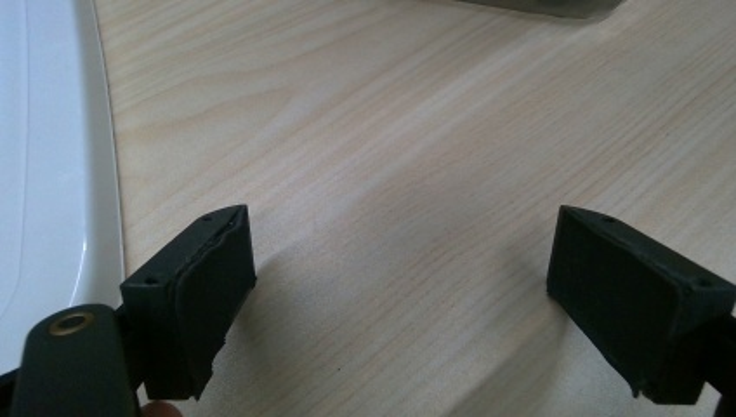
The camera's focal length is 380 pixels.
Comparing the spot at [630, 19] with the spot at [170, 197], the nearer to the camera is the spot at [170, 197].
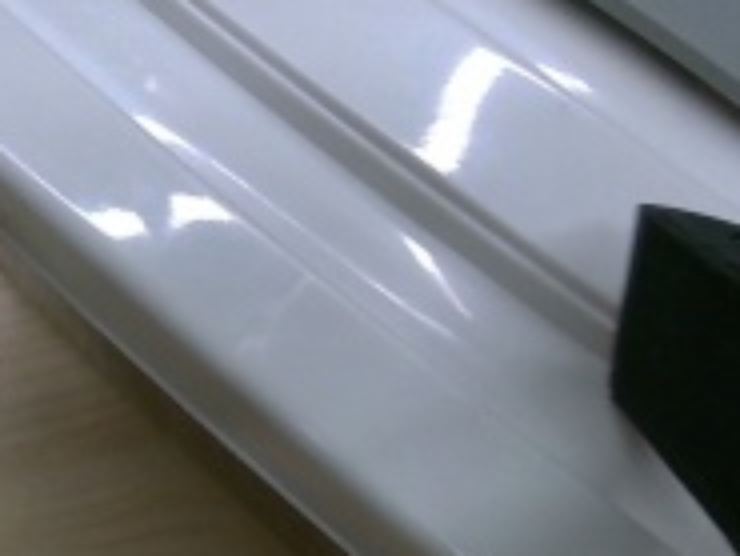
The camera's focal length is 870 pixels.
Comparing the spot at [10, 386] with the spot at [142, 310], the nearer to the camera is the spot at [142, 310].
